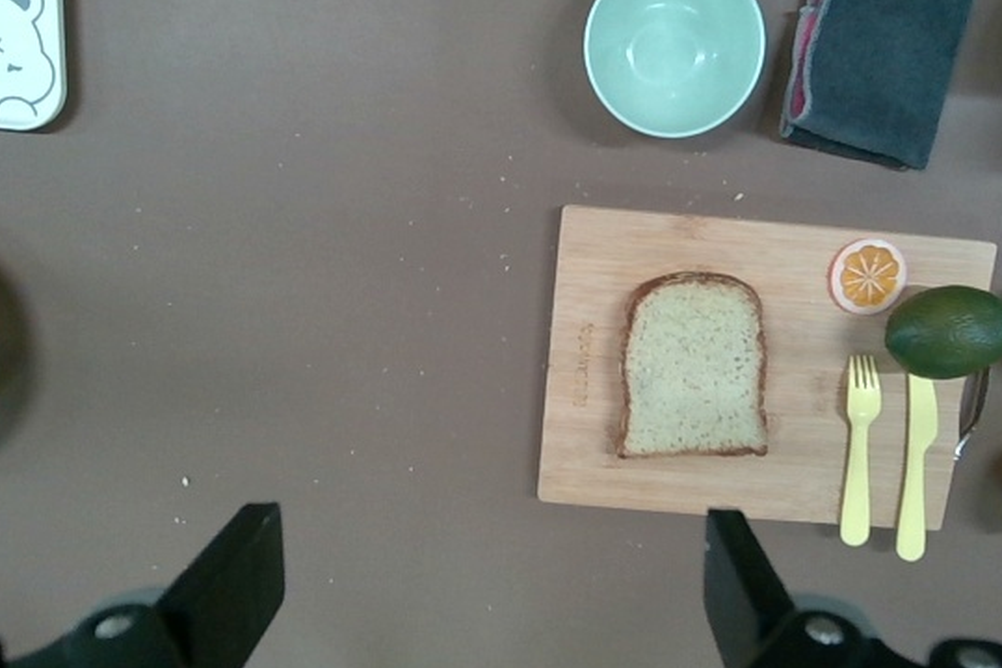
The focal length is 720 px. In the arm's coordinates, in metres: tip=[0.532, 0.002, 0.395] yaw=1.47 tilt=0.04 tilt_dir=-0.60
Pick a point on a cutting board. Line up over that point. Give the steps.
Cutting board: at (610, 250)
Where the gripper would land: (538, 263)
Offset right in the picture ≈ 0.054 m
Offset up in the picture ≈ 0.012 m
Picture right, in the arm's axes = (cos(yaw), sin(yaw)) = (cos(1.47), sin(1.47)) = (0.101, 0.995)
Picture up, in the arm's axes = (-sin(yaw), cos(yaw)) = (-0.995, 0.101)
Move = offset right × picture right + offset up × picture up = 0.054 × (0.101, 0.995) + 0.012 × (-0.995, 0.101) = (-0.006, 0.055) m
Goal = tip + move = (0.532, 0.002) + (-0.006, 0.055) = (0.526, 0.057) m
Length of the move = √((-0.006)² + 0.055²) = 0.055 m
Already lined up (within 0.02 m)? 0.055 ≥ 0.02, so no
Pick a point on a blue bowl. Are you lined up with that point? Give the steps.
Blue bowl: at (673, 32)
Where the gripper would land: (538, 263)
Offset right in the picture ≈ 0.100 m
Offset up in the picture ≈ 0.169 m
Picture right, in the arm's axes = (cos(yaw), sin(yaw)) = (cos(1.47), sin(1.47)) = (0.101, 0.995)
Picture up, in the arm's axes = (-sin(yaw), cos(yaw)) = (-0.995, 0.101)
Move = offset right × picture right + offset up × picture up = 0.100 × (0.101, 0.995) + 0.169 × (-0.995, 0.101) = (-0.158, 0.117) m
Goal = tip + move = (0.532, 0.002) + (-0.158, 0.117) = (0.374, 0.119) m
Length of the move = √((-0.158)² + 0.117²) = 0.197 m
Lined up (within 0.02 m)? 0.197 ≥ 0.02, so no
